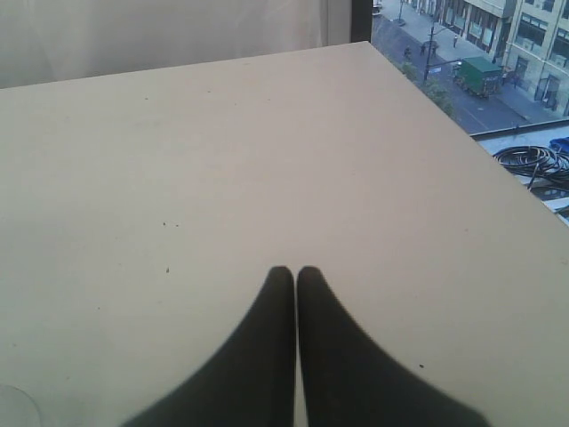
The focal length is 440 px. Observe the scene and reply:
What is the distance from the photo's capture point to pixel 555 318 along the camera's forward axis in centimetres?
31.3

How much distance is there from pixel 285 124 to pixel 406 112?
0.159 m

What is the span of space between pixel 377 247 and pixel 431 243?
4.7cm

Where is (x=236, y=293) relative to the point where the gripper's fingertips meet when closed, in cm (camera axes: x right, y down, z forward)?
(-3.8, 4.3, 22.1)

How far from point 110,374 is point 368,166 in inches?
12.30

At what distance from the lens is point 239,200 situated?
0.433 m

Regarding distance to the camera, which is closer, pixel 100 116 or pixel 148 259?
pixel 148 259

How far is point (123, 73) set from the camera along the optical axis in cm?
75.5

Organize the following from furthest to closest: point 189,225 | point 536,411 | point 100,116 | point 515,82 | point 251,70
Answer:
1. point 515,82
2. point 251,70
3. point 100,116
4. point 189,225
5. point 536,411

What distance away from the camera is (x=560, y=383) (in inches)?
10.82

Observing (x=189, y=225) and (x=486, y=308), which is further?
(x=189, y=225)

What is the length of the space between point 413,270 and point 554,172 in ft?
5.453

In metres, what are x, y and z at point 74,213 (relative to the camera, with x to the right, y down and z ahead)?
(-0.202, 0.018, 0.426)

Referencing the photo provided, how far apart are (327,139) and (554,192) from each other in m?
1.441

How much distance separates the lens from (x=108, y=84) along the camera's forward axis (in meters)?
0.672

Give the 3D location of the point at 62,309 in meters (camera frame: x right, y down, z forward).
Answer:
(-0.167, 0.087, 0.335)

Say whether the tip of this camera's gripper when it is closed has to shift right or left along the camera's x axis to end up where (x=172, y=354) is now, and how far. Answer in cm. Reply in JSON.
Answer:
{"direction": "left", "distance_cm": 7.8}

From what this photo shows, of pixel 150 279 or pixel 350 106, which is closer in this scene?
pixel 150 279

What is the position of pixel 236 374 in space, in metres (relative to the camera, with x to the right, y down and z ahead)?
(-0.007, 0.029, 0.070)

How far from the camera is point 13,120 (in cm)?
58.6

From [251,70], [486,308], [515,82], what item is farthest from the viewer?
[515,82]

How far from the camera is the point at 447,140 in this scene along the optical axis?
0.511m

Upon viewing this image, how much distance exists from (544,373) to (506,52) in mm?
1775

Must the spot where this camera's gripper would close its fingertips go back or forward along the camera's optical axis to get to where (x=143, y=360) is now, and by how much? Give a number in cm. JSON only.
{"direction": "forward", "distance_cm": 17.8}

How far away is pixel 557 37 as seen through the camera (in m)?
1.683

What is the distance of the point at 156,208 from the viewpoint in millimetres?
427

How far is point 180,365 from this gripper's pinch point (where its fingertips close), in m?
0.204
